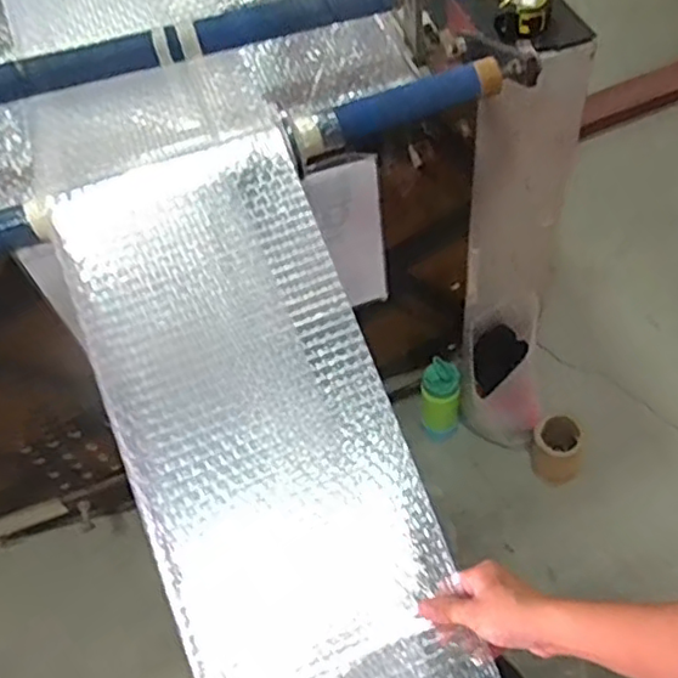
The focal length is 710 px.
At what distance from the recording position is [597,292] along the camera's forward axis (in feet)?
5.08

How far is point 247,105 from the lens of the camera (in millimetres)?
736

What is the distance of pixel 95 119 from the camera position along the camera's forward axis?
2.616 feet

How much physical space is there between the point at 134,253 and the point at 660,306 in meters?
1.25

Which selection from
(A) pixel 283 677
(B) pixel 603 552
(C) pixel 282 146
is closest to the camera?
(A) pixel 283 677

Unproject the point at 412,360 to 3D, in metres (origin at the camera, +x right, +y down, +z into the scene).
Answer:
(0.142, 0.042, 1.319)

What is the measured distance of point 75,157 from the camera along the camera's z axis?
74.3 cm

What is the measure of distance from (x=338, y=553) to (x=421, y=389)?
30.16 inches

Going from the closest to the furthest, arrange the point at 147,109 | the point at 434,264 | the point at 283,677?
the point at 283,677 → the point at 147,109 → the point at 434,264

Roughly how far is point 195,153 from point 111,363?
0.707ft

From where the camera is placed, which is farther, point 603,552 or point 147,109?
point 603,552

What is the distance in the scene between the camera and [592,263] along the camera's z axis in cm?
157.5

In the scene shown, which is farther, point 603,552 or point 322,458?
point 603,552

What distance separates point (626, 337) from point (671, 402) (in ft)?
0.59

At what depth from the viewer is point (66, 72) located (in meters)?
0.85

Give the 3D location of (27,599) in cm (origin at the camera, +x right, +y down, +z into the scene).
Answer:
(-54.8, 47.3, 133.6)

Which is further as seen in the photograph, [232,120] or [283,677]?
[232,120]

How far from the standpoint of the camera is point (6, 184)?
866 mm

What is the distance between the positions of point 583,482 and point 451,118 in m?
0.81

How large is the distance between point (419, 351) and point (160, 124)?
681 millimetres

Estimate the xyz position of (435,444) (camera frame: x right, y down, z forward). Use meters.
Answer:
(0.201, 0.217, 1.427)

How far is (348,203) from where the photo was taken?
96.8 centimetres

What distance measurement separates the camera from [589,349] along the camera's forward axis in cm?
148.8
